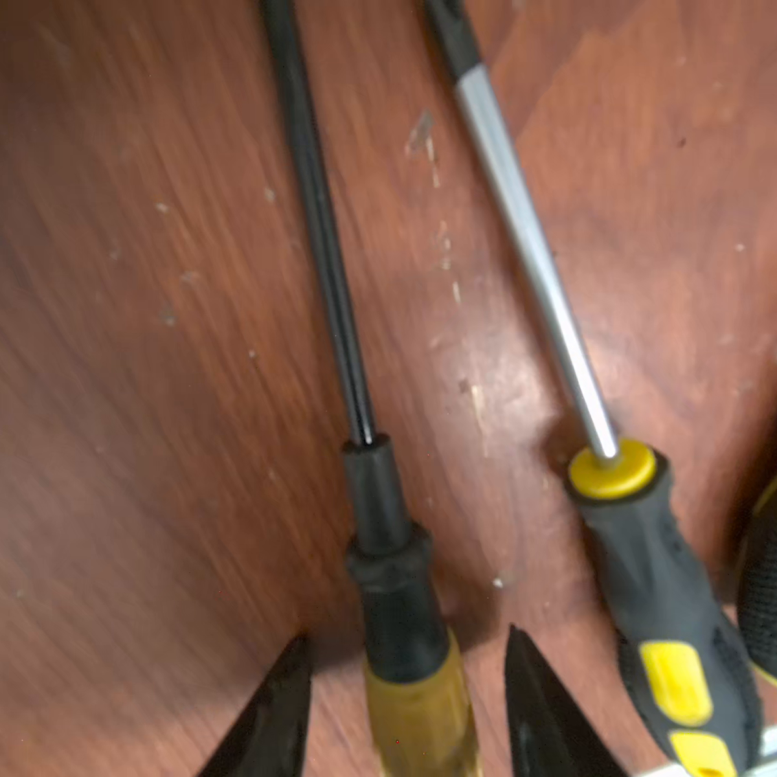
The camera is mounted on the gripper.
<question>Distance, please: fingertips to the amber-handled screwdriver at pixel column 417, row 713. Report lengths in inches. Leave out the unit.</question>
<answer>0.6</answer>
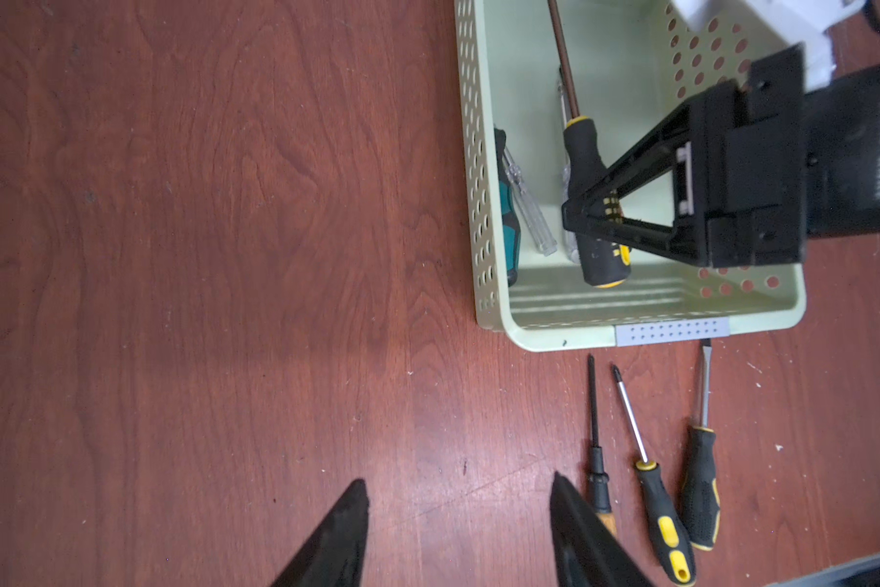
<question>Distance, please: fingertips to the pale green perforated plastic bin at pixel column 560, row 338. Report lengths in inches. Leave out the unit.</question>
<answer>3.7</answer>
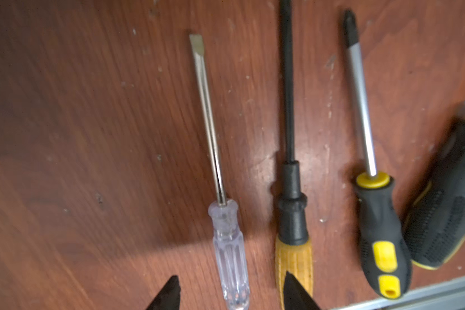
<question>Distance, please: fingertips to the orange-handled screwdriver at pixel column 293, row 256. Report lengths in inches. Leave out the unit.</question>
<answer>1.4</answer>
